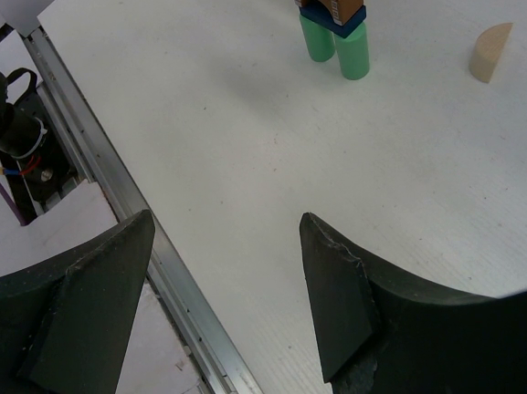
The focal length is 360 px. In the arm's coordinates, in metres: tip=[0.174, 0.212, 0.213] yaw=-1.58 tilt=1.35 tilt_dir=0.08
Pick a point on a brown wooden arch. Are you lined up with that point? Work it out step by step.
Brown wooden arch: at (347, 5)
Spot straight below the gripper: (311, 289)
Error right in the image ≈ 0.066 m
Error up in the image ≈ 0.216 m
Image right, in the arm's axes = (cos(yaw), sin(yaw)) = (cos(-1.58), sin(-1.58)) = (-0.009, -1.000)
Image up, in the arm's axes = (-sin(yaw), cos(yaw)) = (1.000, -0.009)
Move = error right × image right + error up × image up = 0.066 × (-0.009, -1.000) + 0.216 × (1.000, -0.009) = (0.215, -0.068) m
Goal = tip + move = (0.174, 0.212) + (0.215, -0.068) = (0.389, 0.144) m
Distance to move = √(0.215² + (-0.068)²) = 0.225 m
Lined up (within 0.02 m)? 0.225 ≥ 0.02, so no
